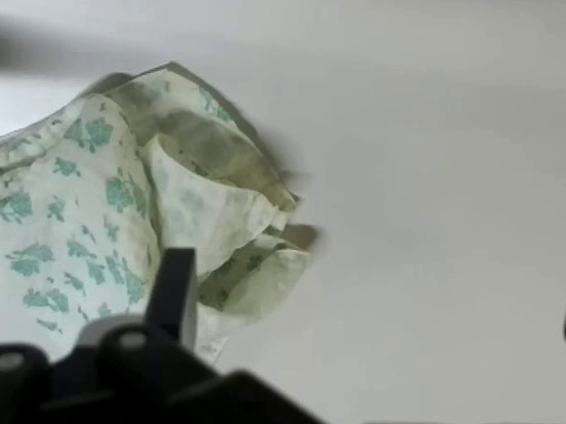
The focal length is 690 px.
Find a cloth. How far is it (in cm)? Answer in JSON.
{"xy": [62, 234], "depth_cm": 34.1}
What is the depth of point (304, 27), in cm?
36.1
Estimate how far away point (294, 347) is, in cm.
43.4
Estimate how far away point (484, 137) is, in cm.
39.5
